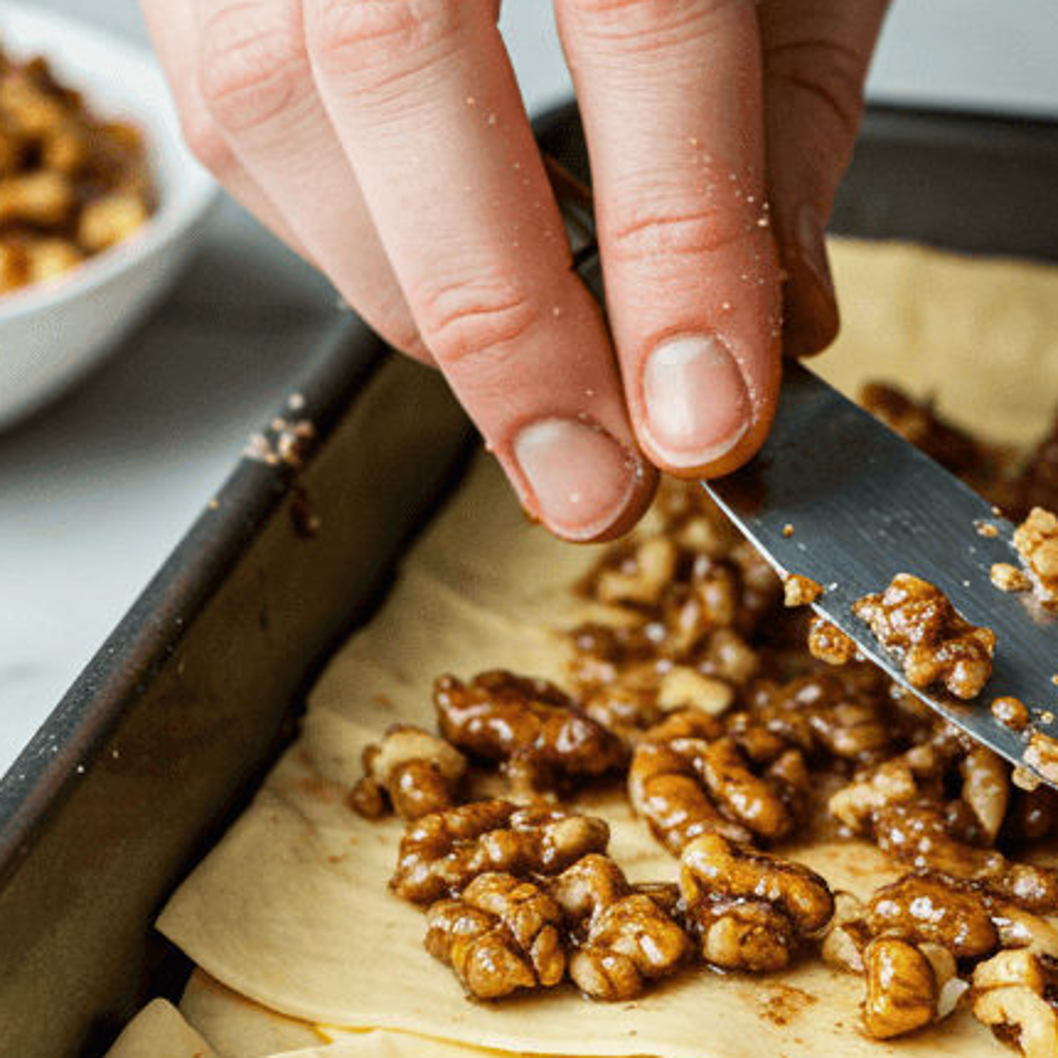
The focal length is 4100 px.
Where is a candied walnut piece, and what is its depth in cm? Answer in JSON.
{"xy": [493, 847], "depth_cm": 46.8}
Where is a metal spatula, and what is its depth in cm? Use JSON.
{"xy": [953, 537], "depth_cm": 47.5}
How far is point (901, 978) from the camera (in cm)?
44.6
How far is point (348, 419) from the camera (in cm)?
51.1
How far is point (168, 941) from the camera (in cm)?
45.7
